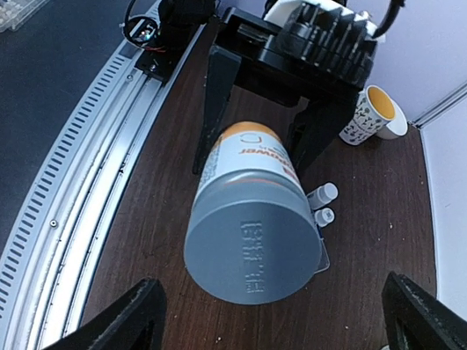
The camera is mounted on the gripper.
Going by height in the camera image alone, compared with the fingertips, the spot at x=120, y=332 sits lower.
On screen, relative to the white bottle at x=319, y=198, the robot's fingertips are lower.
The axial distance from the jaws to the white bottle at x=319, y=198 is 13.8 inches.
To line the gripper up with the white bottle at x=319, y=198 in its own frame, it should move 3.2 inches right and 8.2 inches down.
